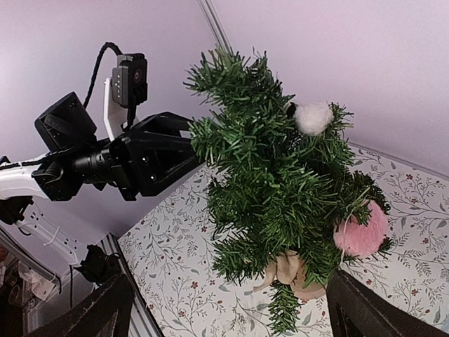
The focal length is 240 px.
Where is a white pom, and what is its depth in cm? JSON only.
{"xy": [313, 117], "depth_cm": 21.0}
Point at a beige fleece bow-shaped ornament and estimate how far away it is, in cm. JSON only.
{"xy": [287, 268], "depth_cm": 28.3}
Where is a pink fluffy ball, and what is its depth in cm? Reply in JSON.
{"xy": [360, 241], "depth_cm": 19.9}
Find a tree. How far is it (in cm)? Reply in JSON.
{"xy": [287, 187], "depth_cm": 19.4}
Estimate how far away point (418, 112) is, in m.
0.42
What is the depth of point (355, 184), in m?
0.20
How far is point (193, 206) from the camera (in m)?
0.72
